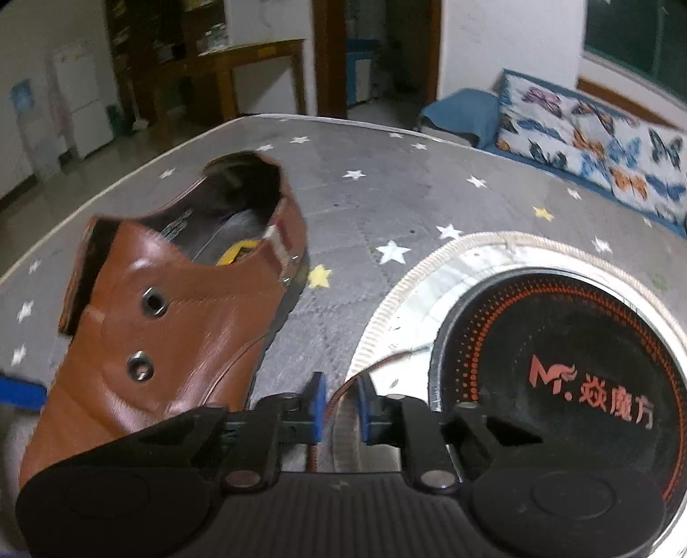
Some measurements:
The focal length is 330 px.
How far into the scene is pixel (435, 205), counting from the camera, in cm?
The depth of pixel (435, 205) is 30.6 centimetres.
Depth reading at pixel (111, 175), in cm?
The camera sees pixel (111, 175) at a depth of 220.3 centimetres.
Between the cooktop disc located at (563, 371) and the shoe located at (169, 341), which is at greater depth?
Of the cooktop disc located at (563, 371) and the shoe located at (169, 341), the one farther from the camera is the cooktop disc.
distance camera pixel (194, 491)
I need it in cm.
Pixel (194, 491) appears at a camera distance of 4.5 centimetres.
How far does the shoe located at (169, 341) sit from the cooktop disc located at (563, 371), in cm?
The distance from the cooktop disc located at (563, 371) to the shoe located at (169, 341) is 22.2 centimetres.
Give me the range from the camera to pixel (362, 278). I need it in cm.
In this image, the depth of pixel (362, 278) is roughly 23.3 centimetres.
